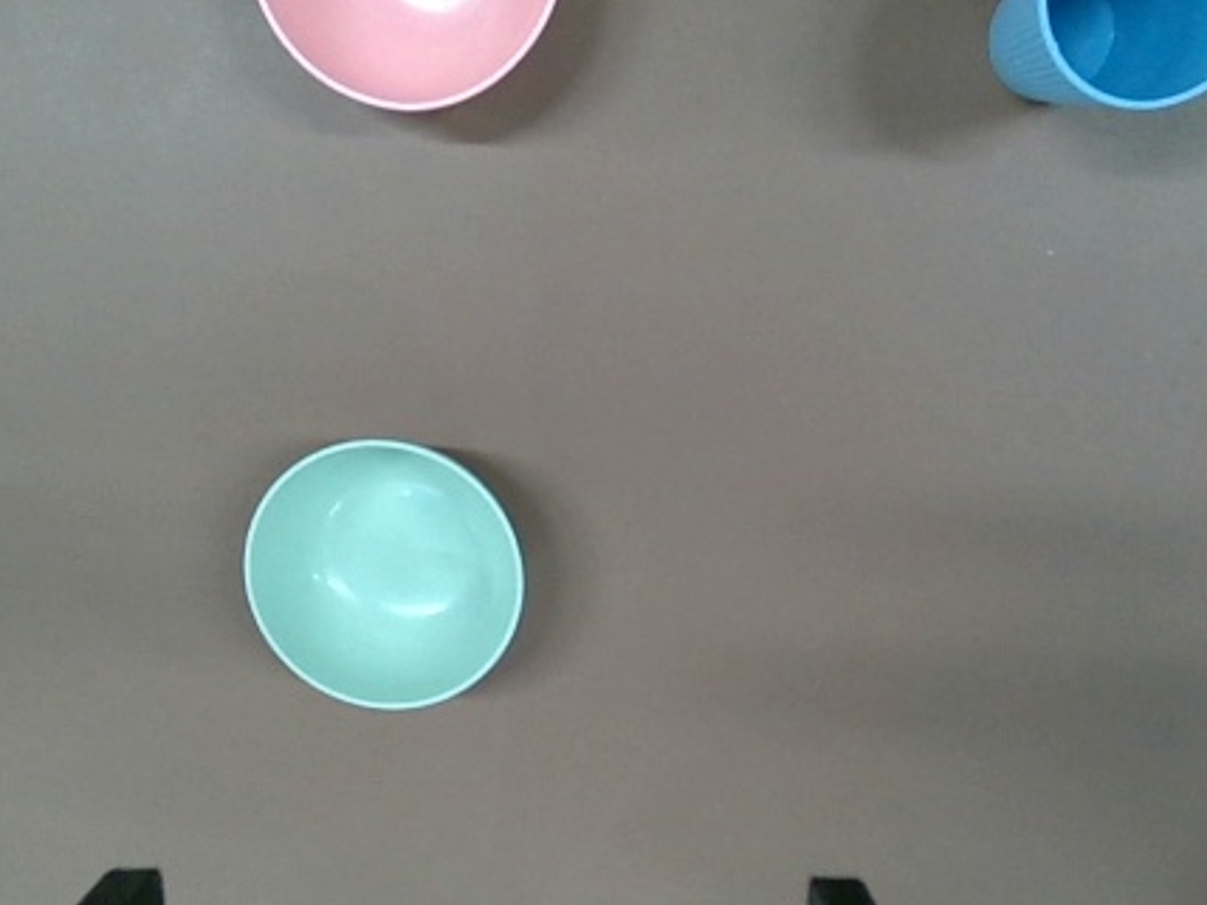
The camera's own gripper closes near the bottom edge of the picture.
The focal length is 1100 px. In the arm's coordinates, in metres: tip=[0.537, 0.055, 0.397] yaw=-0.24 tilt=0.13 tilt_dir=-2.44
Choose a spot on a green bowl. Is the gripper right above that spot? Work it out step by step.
Green bowl: pixel (382, 562)
Spot straight below the gripper: (600, 446)
Offset right in the image ~ -0.115 m
Offset up in the image ~ -0.062 m
Image right, in the arm's axes = (cos(yaw), sin(yaw)) = (cos(-0.24), sin(-0.24)) = (0.971, -0.238)
Image up, in the arm's axes = (-sin(yaw), cos(yaw)) = (0.238, 0.971)
Move = offset right * image right + offset up * image up = -0.115 * (0.971, -0.238) + (-0.062) * (0.238, 0.971) = (-0.126, -0.033) m
New position = tip + move = (0.537, 0.055) + (-0.126, -0.033) = (0.411, 0.022) m
Length of the move = sqrt((-0.126)**2 + (-0.033)**2) = 0.130 m
Lined up (within 0.02 m)? 0.130 >= 0.02, so no
